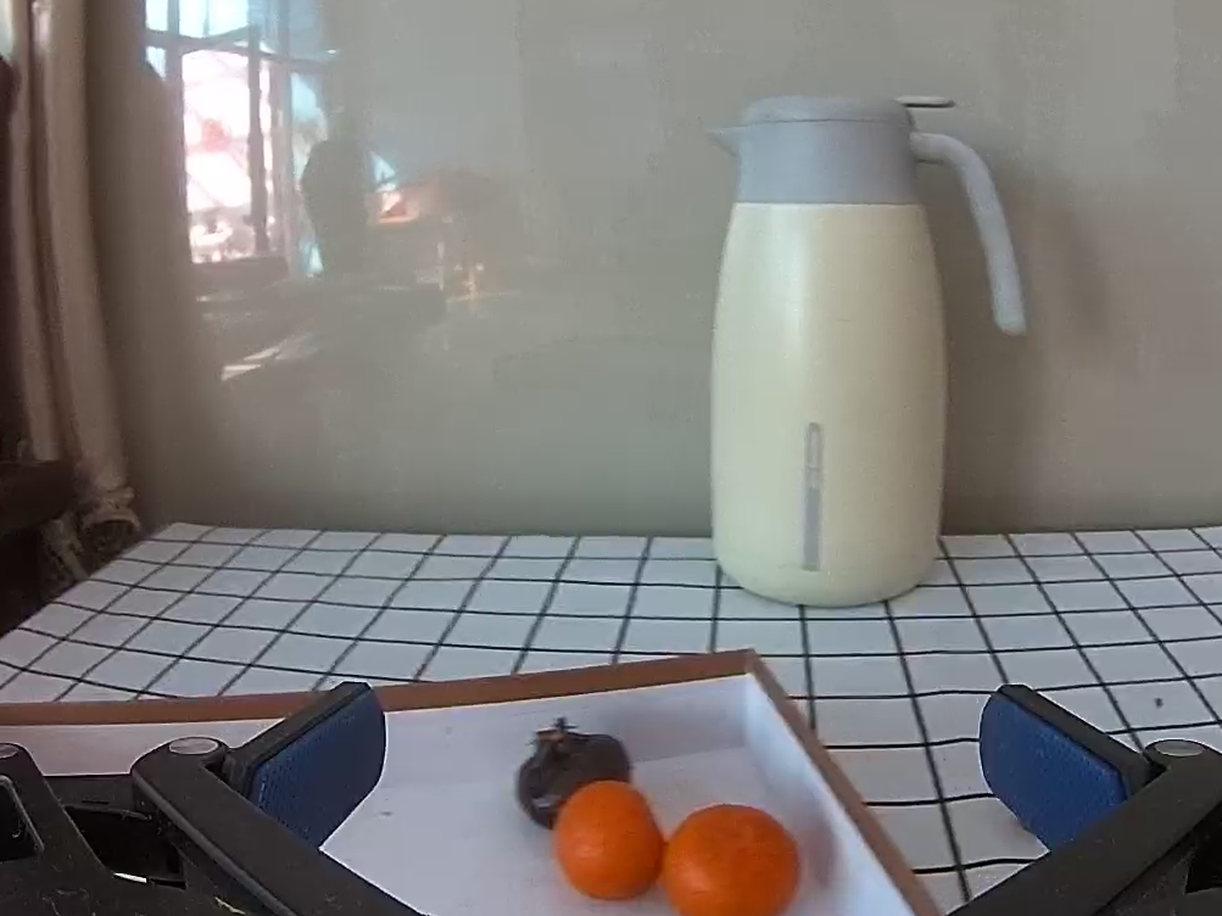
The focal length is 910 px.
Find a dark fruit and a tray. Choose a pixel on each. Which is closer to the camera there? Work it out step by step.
Dark fruit: pixel (572, 770), depth ~ 30.7 cm
Tray: pixel (846, 819), depth ~ 26.1 cm
Comparison: 26.1 < 30.7
Closer to the camera: tray
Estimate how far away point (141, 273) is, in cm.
62.0
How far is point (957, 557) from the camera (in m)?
0.552
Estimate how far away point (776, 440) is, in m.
0.468
